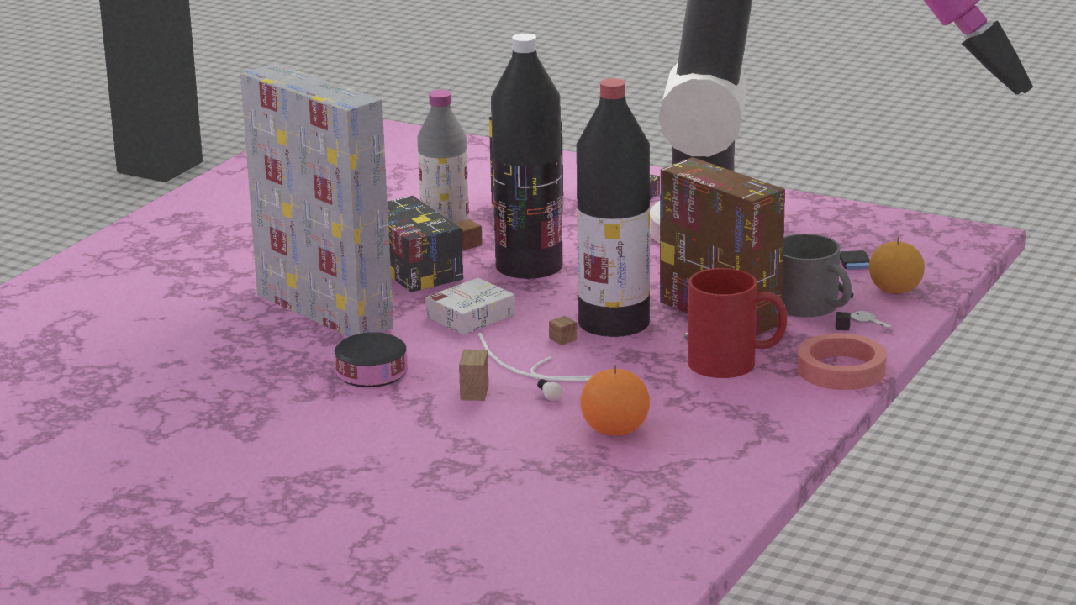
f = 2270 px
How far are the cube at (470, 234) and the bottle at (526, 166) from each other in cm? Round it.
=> approx 18cm
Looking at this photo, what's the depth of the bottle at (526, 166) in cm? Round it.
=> It's 286cm away.
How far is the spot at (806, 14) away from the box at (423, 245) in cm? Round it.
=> They're about 396cm apart.
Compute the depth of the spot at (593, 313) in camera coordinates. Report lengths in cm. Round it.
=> Its depth is about 276cm.
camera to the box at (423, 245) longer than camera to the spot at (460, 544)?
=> yes
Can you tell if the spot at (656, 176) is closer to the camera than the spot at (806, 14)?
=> yes
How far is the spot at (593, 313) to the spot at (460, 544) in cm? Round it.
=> ~52cm
